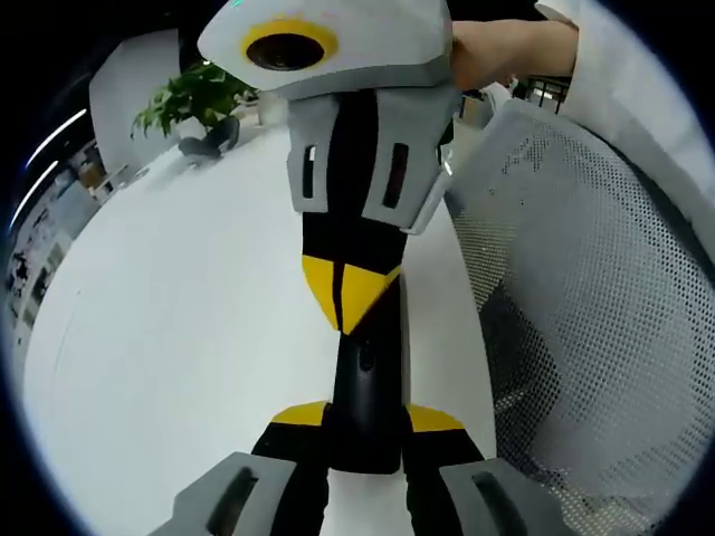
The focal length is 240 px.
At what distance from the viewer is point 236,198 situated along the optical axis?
273 millimetres

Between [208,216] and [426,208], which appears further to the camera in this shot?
[208,216]

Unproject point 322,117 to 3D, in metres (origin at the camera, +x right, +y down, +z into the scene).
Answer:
(-0.023, -0.082, 0.090)

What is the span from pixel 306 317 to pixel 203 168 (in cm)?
48.2

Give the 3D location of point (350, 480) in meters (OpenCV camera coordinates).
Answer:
(-0.011, 0.107, 0.100)

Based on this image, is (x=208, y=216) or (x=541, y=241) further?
(x=208, y=216)

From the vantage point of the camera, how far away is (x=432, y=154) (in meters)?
0.08

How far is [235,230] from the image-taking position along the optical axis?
0.748 ft

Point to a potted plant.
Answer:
[196,95]

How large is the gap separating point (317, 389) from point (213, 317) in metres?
0.11

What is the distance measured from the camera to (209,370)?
0.14 m

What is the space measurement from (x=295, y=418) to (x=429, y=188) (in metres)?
0.11

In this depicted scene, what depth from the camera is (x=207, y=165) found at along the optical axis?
1.257 ft

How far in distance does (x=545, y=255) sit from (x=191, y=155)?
25.08 inches

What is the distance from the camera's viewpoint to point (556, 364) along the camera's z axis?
156 mm

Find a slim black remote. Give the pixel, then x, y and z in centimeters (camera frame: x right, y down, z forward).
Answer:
(365,367), at (-0.2, 4.7, 13.6)

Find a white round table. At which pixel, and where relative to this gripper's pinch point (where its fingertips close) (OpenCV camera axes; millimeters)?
[168, 313], offset (-186, -27, 36)

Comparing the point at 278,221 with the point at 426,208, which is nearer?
the point at 426,208

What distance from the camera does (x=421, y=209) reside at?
0.10 meters

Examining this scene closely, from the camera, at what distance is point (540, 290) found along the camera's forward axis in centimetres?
18.9
